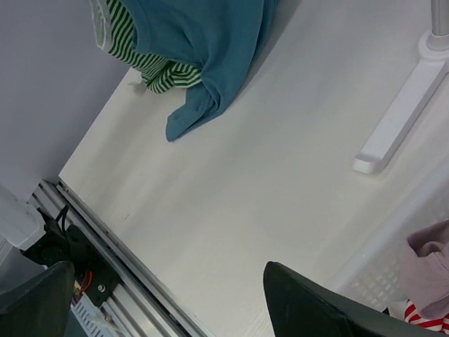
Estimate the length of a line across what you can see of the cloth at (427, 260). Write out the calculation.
Real span ~ 8.4 cm
Edge pixels: (427, 228), (427, 317)
Apparent span = 317 - 228 = 89 px
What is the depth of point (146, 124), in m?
0.73
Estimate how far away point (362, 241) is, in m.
0.43
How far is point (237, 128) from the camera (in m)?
0.59
